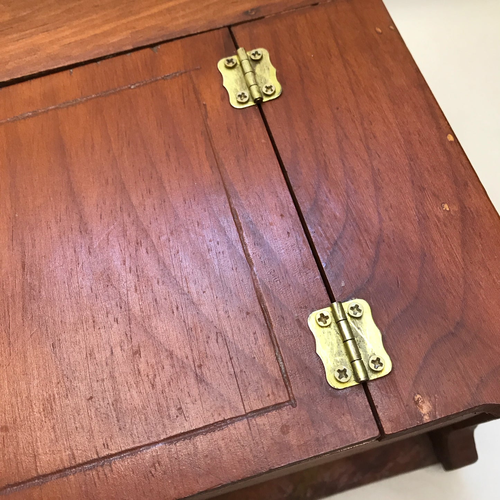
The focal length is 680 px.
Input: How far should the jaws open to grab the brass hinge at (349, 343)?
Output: 0.7 in
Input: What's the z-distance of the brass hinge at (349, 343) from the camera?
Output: 7.4 in
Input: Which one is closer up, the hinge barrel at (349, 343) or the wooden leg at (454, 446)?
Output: the hinge barrel
